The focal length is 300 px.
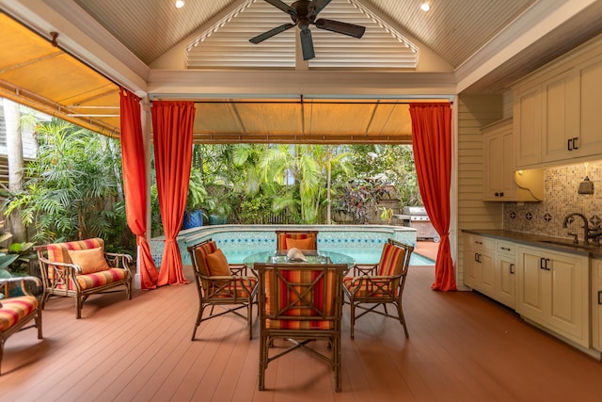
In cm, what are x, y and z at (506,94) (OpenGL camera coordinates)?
(306, 158, -445)

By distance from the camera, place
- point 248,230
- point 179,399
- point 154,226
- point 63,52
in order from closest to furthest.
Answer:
point 179,399 → point 63,52 → point 154,226 → point 248,230

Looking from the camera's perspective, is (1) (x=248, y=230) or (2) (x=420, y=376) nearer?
(2) (x=420, y=376)

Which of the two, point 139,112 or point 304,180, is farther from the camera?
point 304,180

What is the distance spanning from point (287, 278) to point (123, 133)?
11.6 feet

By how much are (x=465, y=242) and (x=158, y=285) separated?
185 inches

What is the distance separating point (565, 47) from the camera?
314 centimetres

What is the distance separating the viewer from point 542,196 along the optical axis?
3777 millimetres

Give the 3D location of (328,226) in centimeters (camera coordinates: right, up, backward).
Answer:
(80, -73, -856)

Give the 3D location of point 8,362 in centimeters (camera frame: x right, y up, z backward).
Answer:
(-237, -131, -243)

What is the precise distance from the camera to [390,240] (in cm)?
334

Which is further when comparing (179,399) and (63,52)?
(63,52)

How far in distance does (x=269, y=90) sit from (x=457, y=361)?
160 inches

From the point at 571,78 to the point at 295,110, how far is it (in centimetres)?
379

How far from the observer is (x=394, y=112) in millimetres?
5621

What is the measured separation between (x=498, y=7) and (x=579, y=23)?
924 millimetres

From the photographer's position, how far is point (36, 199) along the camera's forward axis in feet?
14.0

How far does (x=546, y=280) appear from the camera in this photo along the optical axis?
2.94m

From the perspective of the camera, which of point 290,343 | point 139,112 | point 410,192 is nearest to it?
point 290,343

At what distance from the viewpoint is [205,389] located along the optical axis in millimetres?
2121

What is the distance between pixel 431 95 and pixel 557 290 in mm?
3027

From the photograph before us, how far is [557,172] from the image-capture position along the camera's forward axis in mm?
3604

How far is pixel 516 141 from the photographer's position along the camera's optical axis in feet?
12.1
